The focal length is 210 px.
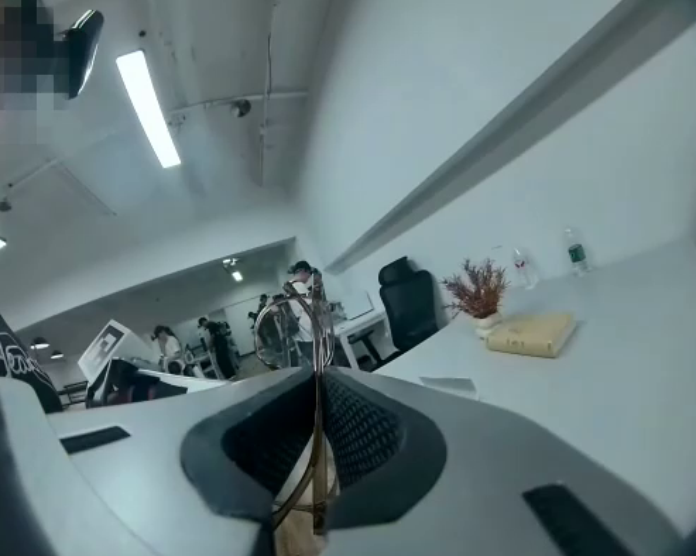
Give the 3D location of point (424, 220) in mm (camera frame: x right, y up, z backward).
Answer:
(528, 386, -1417)

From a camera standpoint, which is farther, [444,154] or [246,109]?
[246,109]

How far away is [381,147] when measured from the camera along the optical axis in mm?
1289

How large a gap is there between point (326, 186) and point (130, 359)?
7.433ft

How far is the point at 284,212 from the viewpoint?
3.127 m

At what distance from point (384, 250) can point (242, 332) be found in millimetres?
3528

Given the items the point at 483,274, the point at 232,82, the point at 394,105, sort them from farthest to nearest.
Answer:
the point at 232,82
the point at 394,105
the point at 483,274

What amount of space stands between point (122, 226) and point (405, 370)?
3.827 metres

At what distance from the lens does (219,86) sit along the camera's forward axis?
129.3 centimetres

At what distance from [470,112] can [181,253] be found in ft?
10.854

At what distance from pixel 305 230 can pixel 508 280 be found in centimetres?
271.6

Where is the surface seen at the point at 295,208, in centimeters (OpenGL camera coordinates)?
(-81.4, 110.8, -319.8)

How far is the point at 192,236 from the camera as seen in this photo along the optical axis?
8.196ft

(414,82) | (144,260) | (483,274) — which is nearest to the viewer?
(483,274)

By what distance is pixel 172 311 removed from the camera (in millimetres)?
3447

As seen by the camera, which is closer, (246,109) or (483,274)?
(483,274)

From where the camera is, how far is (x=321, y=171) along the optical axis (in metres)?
2.124

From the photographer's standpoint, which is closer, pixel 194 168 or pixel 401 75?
pixel 401 75

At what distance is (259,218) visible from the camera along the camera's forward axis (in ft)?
9.650

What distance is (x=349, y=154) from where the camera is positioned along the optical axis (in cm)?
161.6

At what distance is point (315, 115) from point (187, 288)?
13.066ft

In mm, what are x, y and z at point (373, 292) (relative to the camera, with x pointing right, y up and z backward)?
(278, -162, -2342)

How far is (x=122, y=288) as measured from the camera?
1.967 meters
